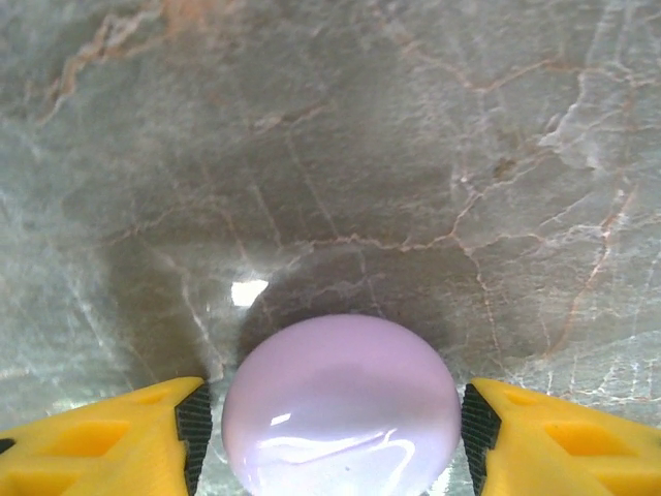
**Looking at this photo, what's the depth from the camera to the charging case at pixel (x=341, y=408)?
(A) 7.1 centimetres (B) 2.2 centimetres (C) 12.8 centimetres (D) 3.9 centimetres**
(A) 7.1 centimetres

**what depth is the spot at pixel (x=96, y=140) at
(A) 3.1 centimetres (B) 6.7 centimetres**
(B) 6.7 centimetres

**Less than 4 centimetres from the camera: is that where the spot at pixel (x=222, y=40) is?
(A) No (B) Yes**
(A) No

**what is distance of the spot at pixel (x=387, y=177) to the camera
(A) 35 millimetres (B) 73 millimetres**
(B) 73 millimetres

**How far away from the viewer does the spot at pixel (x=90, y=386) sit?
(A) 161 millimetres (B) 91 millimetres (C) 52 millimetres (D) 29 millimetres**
(B) 91 millimetres

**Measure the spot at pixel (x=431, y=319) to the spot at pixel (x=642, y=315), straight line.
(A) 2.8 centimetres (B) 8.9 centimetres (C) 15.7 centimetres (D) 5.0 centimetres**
(D) 5.0 centimetres

